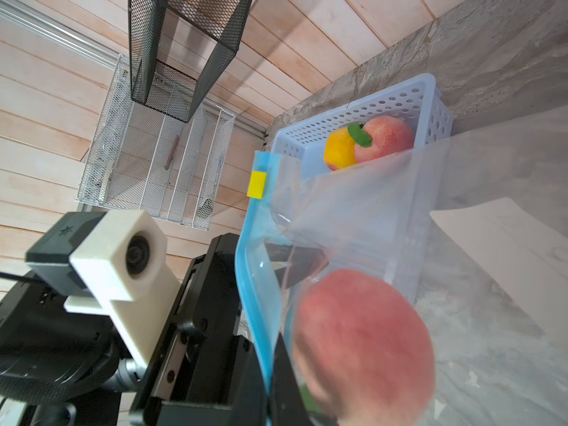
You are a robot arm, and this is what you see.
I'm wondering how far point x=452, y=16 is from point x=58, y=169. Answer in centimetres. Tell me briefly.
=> Best guess: 87 cm.
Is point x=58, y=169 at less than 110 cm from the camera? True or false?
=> True.
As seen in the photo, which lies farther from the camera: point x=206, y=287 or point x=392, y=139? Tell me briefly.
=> The more distant is point x=392, y=139.
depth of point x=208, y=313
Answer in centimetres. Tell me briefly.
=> 15 cm, roughly.
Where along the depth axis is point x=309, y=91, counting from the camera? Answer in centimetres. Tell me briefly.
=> The camera is 63 cm from point x=309, y=91.
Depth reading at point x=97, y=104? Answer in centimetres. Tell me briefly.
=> Depth: 62 cm.
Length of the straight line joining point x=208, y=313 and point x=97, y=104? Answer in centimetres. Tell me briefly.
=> It's about 75 cm.
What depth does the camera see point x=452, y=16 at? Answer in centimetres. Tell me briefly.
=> I'd estimate 35 cm.
